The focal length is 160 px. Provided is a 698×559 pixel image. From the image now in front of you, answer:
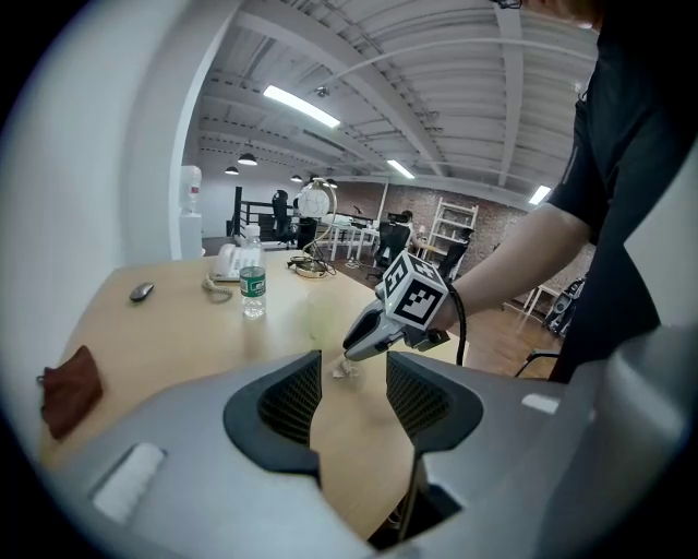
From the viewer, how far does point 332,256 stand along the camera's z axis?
3.592 m

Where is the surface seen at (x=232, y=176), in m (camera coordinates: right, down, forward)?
(-3.589, -3.076, 3.951)

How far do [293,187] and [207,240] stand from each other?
3508mm

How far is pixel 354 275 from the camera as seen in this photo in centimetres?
303.1

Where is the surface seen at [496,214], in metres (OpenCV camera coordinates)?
(3.875, -1.644, 3.347)

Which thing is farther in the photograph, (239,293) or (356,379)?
(239,293)

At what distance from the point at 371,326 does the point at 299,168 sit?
677.0cm

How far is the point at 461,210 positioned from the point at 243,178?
257.63 inches

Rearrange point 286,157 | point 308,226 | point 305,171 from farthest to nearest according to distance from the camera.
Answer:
point 305,171, point 286,157, point 308,226

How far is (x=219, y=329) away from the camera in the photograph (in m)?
0.316

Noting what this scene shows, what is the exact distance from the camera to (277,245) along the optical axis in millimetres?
2991

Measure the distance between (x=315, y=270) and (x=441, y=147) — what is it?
4.157 metres

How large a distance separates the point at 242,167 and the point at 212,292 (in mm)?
5788

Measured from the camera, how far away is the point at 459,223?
4003 millimetres

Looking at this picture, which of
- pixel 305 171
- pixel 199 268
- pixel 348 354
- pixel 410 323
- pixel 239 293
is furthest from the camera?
pixel 305 171

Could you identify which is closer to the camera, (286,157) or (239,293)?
(239,293)

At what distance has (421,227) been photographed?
4564 mm

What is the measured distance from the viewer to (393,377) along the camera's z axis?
0.276 feet

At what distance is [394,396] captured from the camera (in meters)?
0.081

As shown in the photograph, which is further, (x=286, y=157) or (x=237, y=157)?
(x=286, y=157)

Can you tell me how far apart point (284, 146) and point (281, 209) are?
3070 millimetres

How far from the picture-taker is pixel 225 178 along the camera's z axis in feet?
12.538

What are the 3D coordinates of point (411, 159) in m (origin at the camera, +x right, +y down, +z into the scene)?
(1.677, -3.183, 3.786)
